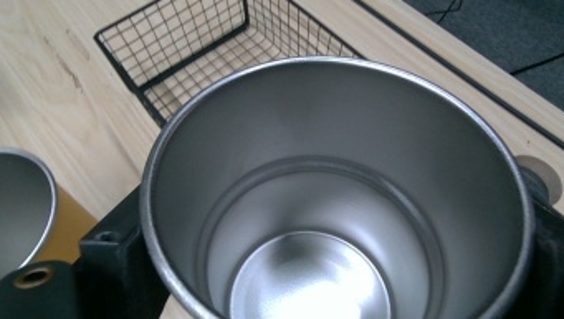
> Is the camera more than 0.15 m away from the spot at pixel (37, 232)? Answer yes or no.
Yes.
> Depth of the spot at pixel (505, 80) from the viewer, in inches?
Around 13.9 in.
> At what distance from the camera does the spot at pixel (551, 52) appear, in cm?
Around 122.9 cm.
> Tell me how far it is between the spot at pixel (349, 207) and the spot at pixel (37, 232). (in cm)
Around 23.4 cm.
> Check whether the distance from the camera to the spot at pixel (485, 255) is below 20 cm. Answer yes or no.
Yes.
